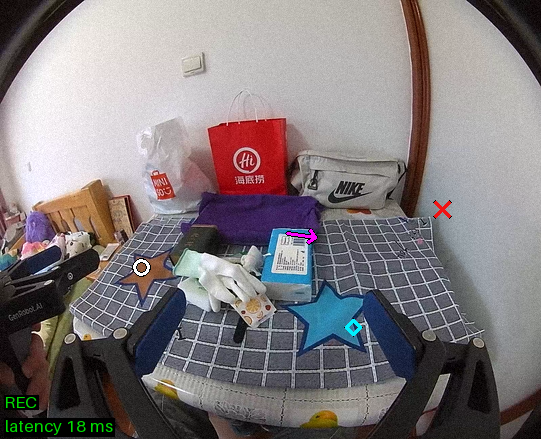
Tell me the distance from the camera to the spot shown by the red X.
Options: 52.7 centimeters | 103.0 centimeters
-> 52.7 centimeters
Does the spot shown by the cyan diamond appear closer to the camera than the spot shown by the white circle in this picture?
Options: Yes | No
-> Yes
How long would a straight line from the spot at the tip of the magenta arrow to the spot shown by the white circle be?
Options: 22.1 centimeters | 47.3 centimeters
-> 47.3 centimeters
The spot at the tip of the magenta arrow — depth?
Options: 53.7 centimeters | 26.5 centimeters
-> 53.7 centimeters
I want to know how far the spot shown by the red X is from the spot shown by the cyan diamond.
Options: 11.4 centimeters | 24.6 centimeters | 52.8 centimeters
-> 52.8 centimeters
